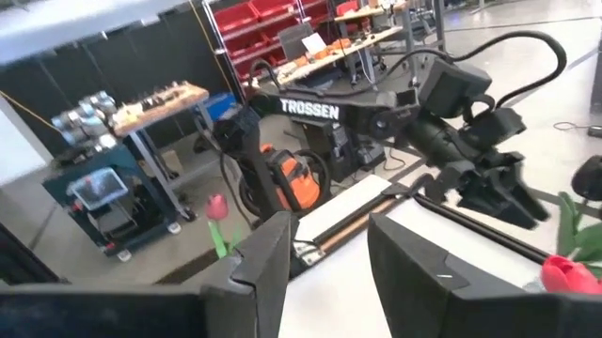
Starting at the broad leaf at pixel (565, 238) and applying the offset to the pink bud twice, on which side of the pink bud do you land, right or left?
Left.
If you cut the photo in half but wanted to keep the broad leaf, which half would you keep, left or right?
Right.
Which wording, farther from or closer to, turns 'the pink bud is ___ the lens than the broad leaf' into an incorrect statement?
Closer to.
